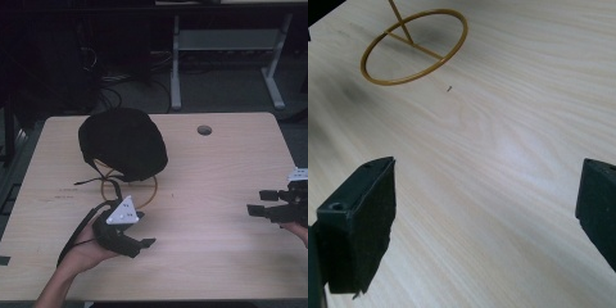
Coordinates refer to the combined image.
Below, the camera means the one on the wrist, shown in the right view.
Prompt: What's the distance from my viewpoint to pixel x=457, y=149 in centimetres?
Response: 25.3 centimeters

Prompt: Estimate depth: pixel x=358, y=236. [centimetres]
Response: 6.8 centimeters

Prompt: camera to pixel x=489, y=272 distance pls
[centimetres]
Response: 18.4 centimeters

Prompt: Say whether pixel x=452, y=292 is located less than 31 centimeters from the camera that shot this. (yes/no)
Response: yes

Prompt: Tell me the distance from the viewpoint to pixel x=506, y=22. [centimetres]
Response: 34.5 centimeters

Prompt: Pixel x=592, y=23 or pixel x=397, y=228, which one's closer?
Response: pixel x=397, y=228

Prompt: From pixel x=452, y=292, how far is pixel x=592, y=23 in centimetres?
Response: 29.0 centimeters

Prompt: How far do you reckon pixel x=506, y=22 is from pixel x=397, y=228 in centimetres?
Response: 27.5 centimeters

